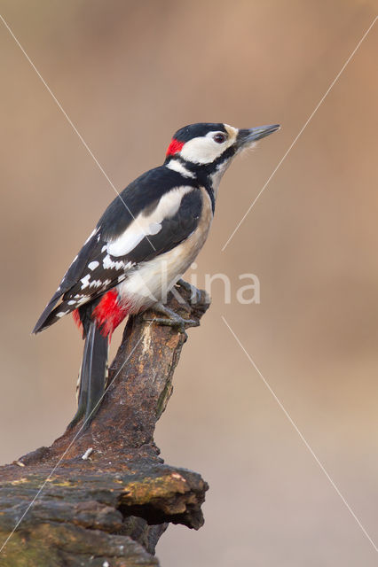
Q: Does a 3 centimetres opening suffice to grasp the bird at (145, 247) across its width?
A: no
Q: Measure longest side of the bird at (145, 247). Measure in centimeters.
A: 21.0
